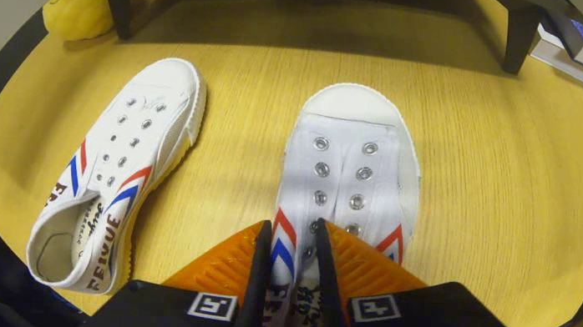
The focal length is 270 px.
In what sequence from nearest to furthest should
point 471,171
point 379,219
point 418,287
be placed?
point 418,287 < point 379,219 < point 471,171

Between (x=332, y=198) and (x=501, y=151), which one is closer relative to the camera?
(x=332, y=198)

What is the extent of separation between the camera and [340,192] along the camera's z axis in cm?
14.9

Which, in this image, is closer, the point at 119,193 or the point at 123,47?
the point at 119,193

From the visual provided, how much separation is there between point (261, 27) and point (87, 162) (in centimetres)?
21.7

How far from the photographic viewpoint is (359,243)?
4.92 inches

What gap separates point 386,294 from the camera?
0.262 feet

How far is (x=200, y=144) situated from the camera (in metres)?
0.196

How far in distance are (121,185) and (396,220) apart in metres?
0.166

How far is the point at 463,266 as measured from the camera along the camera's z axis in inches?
5.97

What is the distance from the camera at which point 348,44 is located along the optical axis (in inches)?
8.89

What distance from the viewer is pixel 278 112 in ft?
0.667

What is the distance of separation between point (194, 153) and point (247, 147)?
0.042 metres

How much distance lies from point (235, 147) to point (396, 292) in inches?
5.99

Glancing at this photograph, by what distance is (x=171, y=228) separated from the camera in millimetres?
174

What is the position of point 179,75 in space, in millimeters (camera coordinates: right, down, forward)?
(-88, -73, 182)

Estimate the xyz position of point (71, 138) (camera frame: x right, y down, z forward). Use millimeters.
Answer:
(-222, -15, 201)

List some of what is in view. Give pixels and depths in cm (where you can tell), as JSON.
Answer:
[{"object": "wooden floor", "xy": [514, 160], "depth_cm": 17.3}, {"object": "yellow plush toy", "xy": [77, 13]}]
